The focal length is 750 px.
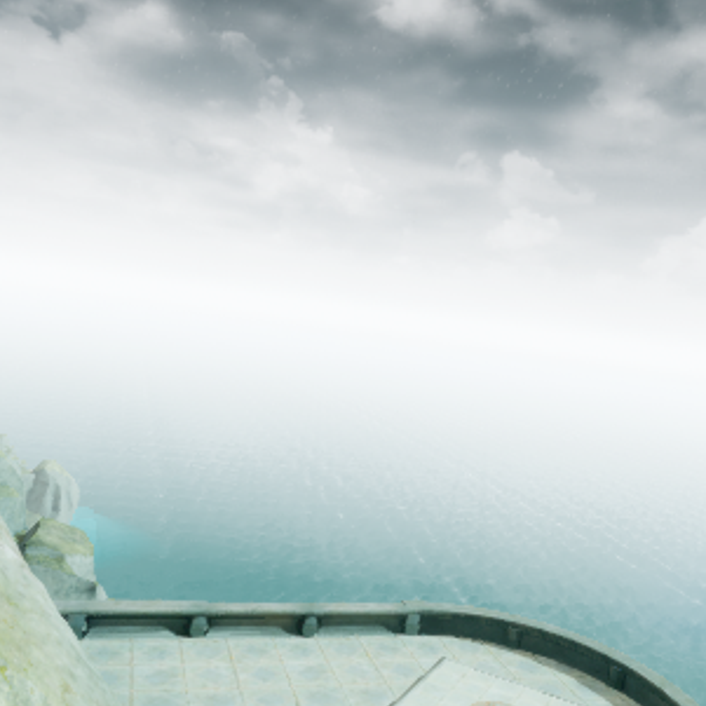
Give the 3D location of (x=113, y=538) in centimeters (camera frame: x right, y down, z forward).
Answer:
(-2284, 1704, 7784)

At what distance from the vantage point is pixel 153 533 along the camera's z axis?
279 ft

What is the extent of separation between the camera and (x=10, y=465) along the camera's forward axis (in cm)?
3082

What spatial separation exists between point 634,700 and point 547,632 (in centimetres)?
341

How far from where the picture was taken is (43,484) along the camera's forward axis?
6938 cm

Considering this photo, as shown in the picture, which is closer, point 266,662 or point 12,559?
point 12,559

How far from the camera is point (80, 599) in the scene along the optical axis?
2750 centimetres

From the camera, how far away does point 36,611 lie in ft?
69.0

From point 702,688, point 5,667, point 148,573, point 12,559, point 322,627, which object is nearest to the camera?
point 5,667

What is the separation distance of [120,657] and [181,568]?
5566 centimetres

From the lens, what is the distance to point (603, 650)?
2657cm

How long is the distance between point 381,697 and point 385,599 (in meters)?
59.2

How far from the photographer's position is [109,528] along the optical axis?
78.7 metres

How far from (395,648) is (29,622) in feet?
39.6

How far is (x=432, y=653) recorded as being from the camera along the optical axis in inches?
1066

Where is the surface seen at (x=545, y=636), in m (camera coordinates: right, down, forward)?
(6.85, 9.60, 27.82)

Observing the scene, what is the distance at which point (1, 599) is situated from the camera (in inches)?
797

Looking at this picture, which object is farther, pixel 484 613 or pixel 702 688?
pixel 702 688

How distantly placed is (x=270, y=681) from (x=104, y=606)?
5874 mm

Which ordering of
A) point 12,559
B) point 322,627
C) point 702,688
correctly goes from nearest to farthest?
1. point 12,559
2. point 322,627
3. point 702,688

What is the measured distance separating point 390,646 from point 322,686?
12.8 feet

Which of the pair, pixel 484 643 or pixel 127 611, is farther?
pixel 484 643

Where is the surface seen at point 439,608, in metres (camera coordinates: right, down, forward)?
(3.25, 8.85, 28.60)
